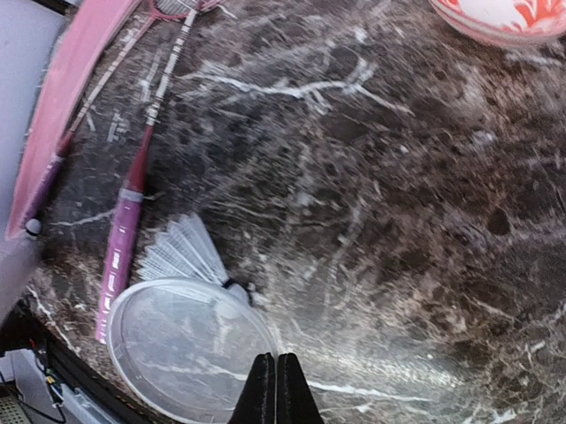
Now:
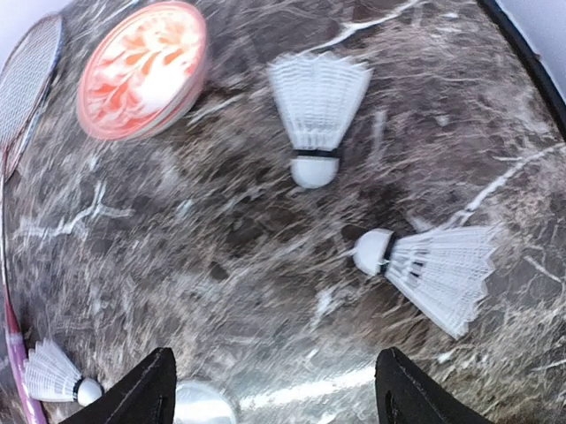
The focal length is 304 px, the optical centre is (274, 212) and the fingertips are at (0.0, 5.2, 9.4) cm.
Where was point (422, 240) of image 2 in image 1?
out of view
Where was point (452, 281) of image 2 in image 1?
out of view
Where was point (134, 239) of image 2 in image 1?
[407, 141]
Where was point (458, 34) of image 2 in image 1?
out of view
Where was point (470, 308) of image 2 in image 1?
out of view
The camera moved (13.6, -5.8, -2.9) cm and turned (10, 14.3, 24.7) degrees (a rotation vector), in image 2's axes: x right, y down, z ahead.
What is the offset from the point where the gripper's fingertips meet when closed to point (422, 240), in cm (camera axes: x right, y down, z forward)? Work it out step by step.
In image 1: out of view, so can't triangulate
Estimated depth: about 15.8 cm
Right of the camera: about 8.4 cm
Down from the camera: about 1.6 cm
Offset = (right, down, depth) - fingertips = (8.4, 1.6, 15.8) - (0.0, 5.2, 9.4) = (8.4, -3.6, 6.4) cm
Between the fingers? no
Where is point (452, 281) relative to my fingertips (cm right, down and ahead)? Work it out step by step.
In image 1: out of view, so can't triangulate
Estimated depth: about 14.4 cm
Right of the camera: about 9.7 cm
Down from the camera: about 3.8 cm
Offset = (right, down, depth) - fingertips = (9.7, 3.8, 14.4) - (0.0, 5.2, 9.4) = (9.7, -1.4, 5.0) cm
Between the fingers? no
